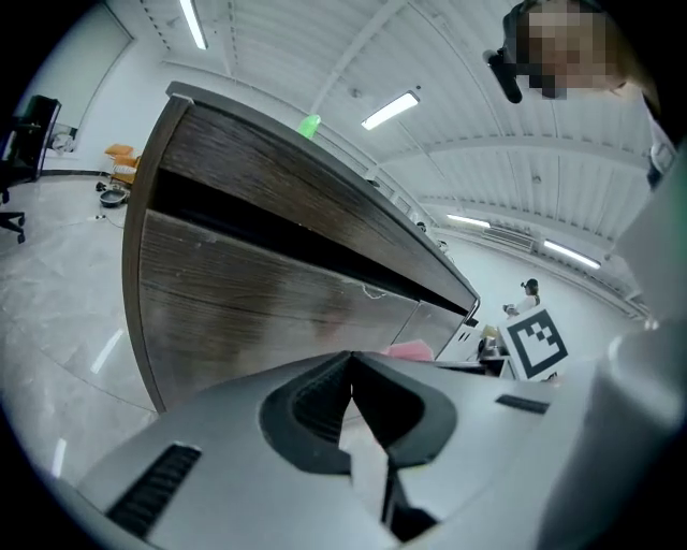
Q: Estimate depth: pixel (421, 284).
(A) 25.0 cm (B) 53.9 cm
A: A
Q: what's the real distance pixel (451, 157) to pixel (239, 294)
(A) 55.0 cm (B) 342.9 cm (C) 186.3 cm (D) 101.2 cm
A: B
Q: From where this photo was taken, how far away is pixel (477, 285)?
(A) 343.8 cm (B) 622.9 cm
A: A
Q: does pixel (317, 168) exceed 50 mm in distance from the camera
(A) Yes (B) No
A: A
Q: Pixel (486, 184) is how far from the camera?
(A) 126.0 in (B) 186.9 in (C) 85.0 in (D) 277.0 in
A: C
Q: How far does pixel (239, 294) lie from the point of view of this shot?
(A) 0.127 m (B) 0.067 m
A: A
